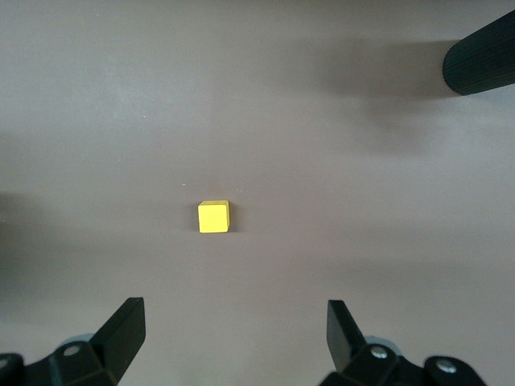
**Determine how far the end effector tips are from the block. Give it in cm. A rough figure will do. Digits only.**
38

